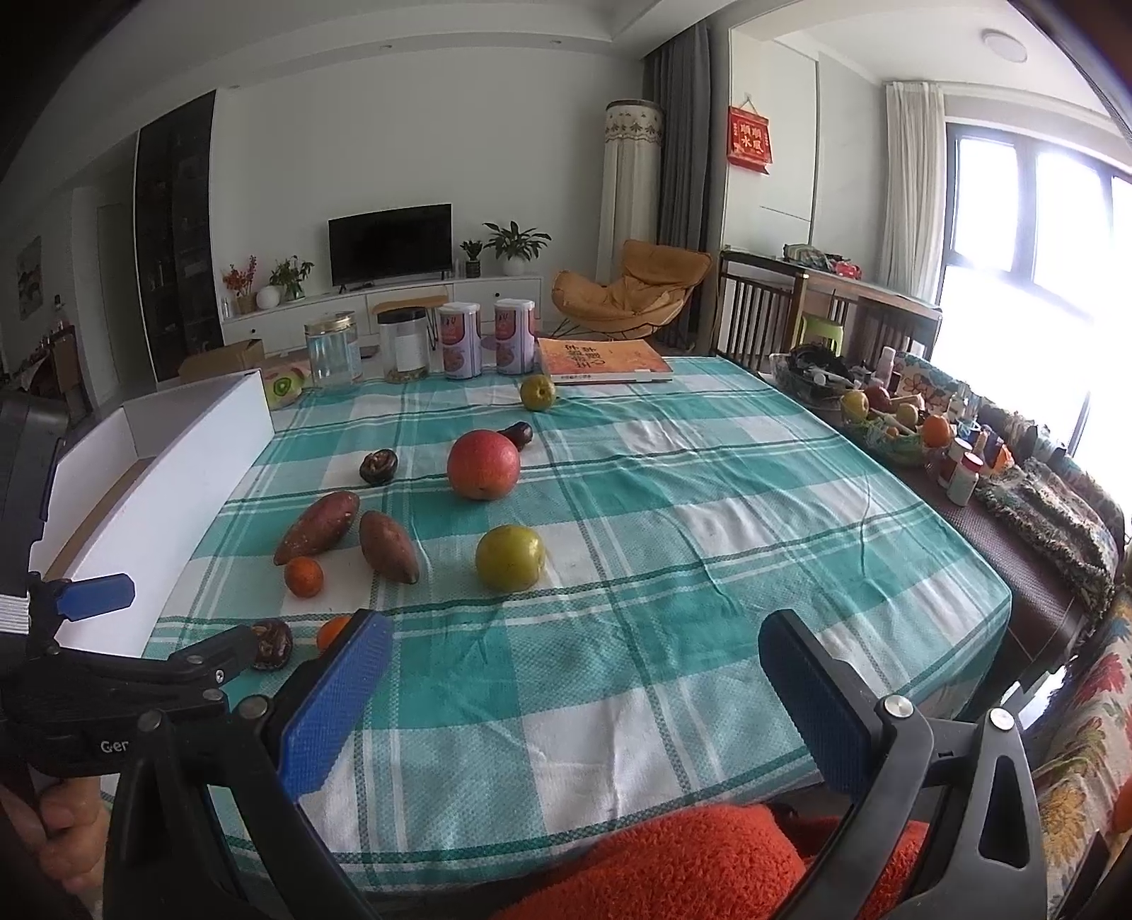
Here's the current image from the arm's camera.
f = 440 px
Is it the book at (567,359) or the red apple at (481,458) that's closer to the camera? The red apple
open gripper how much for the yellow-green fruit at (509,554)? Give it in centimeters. 4.9 cm
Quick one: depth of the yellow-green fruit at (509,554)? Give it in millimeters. 291 mm
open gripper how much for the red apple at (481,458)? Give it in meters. 0.065 m
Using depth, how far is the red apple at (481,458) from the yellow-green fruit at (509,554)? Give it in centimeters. 11.0 cm
